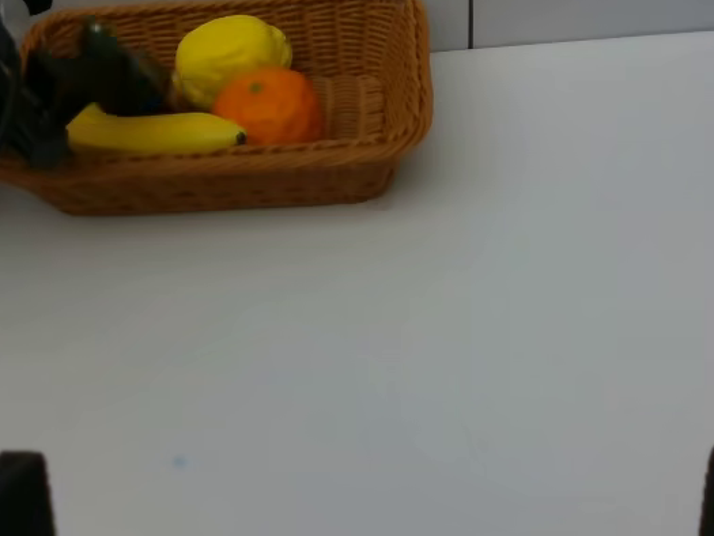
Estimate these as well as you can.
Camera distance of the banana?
Approximately 21.1 inches.
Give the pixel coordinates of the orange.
(271,102)
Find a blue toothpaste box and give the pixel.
This photo doesn't show any blue toothpaste box.
